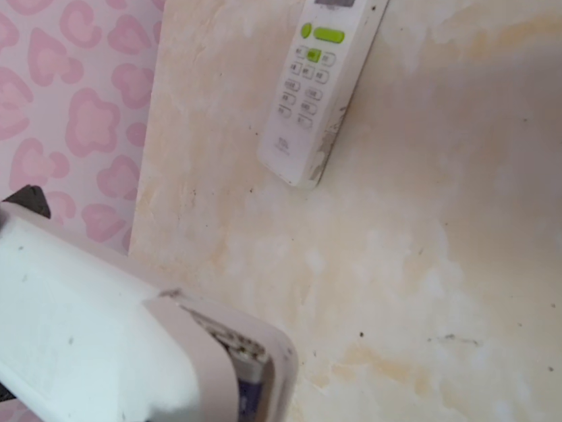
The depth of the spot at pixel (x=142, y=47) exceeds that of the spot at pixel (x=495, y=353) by 42.9cm.
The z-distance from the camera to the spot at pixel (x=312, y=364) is 27.4cm.
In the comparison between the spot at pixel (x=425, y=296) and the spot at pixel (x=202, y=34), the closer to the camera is the spot at pixel (x=425, y=296).
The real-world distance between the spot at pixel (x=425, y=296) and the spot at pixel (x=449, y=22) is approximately 11.9cm.
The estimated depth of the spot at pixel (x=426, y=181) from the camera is 23.0cm.
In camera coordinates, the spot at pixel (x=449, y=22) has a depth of 23.0cm.
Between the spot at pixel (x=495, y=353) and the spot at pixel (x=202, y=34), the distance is 37.5cm.
